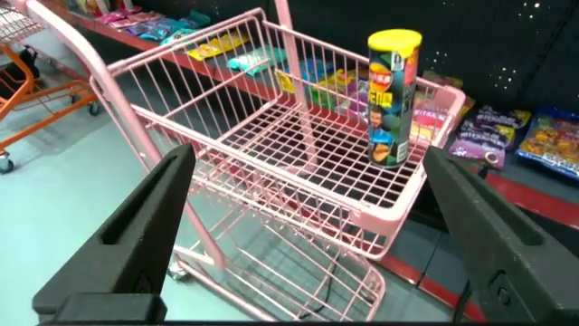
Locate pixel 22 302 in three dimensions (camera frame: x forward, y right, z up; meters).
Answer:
(1.019, -0.939, -0.470)

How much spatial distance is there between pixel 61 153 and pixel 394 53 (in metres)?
1.75

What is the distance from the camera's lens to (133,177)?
1.39 m

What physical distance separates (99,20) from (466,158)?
1.61 metres

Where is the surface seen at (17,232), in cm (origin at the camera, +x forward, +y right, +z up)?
(121.2, -114.0, -26.7)

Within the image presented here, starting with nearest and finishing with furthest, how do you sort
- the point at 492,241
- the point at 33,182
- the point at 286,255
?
the point at 492,241
the point at 286,255
the point at 33,182

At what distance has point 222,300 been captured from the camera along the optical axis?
897mm

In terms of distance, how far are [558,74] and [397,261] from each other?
0.64m

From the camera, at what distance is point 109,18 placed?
4.475 feet

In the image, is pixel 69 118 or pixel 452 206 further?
pixel 69 118

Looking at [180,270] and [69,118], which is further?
[69,118]

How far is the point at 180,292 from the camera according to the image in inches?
36.60

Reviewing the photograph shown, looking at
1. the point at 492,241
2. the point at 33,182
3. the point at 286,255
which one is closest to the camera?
the point at 492,241

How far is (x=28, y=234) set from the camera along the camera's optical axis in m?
1.20

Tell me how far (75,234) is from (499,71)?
1.58 metres

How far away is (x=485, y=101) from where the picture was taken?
2.723ft

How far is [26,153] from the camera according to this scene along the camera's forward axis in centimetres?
153.0

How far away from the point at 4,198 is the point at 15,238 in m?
0.28

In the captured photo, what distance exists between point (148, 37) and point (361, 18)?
33.29 inches

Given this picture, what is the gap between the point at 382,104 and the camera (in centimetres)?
44.6

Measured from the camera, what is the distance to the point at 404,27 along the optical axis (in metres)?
0.84

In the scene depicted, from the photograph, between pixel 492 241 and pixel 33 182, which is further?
pixel 33 182

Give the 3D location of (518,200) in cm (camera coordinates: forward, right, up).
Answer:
(61.4, 47.5, -6.8)
